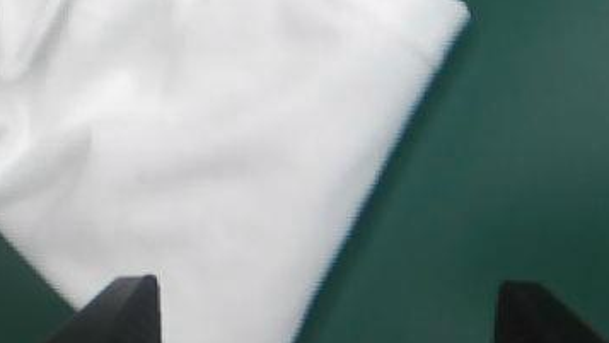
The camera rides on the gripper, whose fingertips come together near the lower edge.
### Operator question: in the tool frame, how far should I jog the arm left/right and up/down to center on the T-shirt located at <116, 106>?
It's 7.2 centimeters left and 2.8 centimeters down in the gripper's frame.

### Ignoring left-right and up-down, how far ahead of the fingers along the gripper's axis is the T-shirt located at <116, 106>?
17.4 centimeters from the fingertips.

